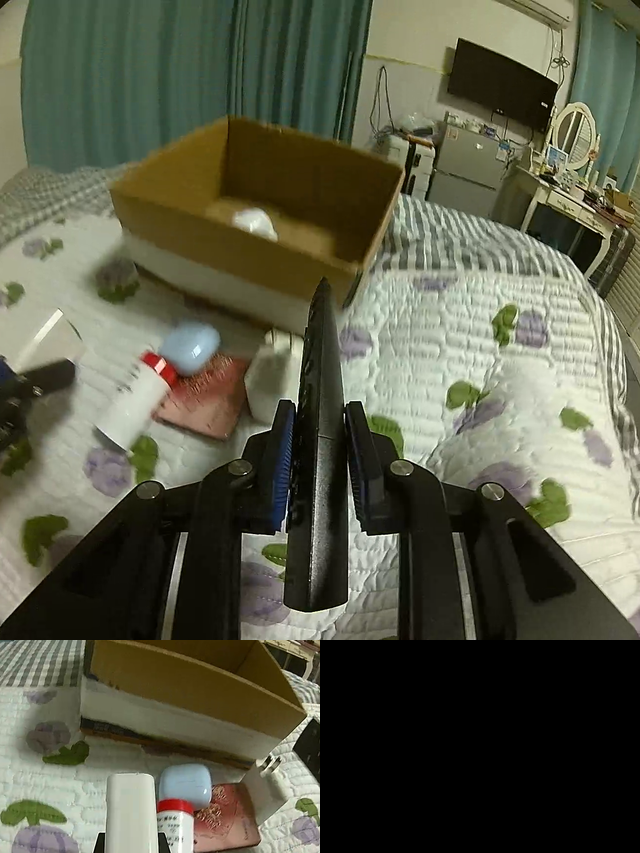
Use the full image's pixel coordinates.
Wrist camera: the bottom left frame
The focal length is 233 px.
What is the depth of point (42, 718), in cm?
24.4
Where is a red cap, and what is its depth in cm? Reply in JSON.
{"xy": [176, 805], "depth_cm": 18.7}
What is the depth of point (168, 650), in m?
0.314
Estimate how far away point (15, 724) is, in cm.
23.1
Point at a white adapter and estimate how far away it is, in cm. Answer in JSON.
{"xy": [264, 787], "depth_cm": 18.9}
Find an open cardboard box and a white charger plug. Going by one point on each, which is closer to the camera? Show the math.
Open cardboard box: pixel (187, 681), depth ≈ 16.8 cm
White charger plug: pixel (131, 829), depth ≈ 9.4 cm
Comparison: 9.4 < 16.8
Closer: white charger plug
